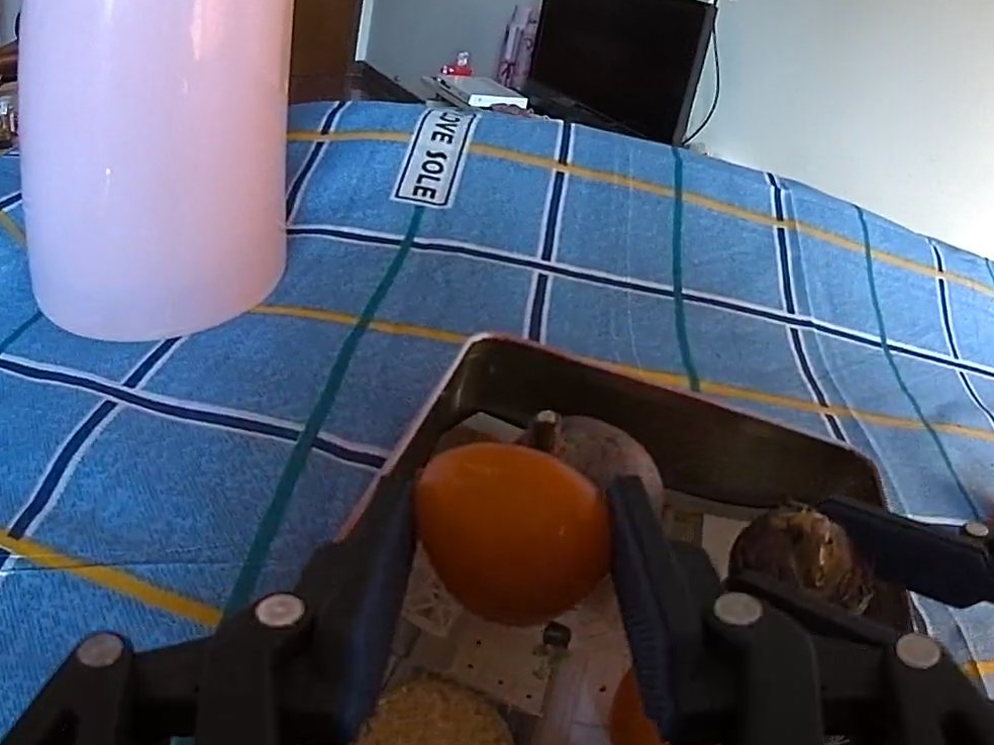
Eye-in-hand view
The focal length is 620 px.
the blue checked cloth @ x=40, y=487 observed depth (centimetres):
15.6
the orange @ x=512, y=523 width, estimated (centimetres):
3.4
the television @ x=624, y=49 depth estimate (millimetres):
1653
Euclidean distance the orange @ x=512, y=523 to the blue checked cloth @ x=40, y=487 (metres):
0.163
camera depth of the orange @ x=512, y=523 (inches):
4.1
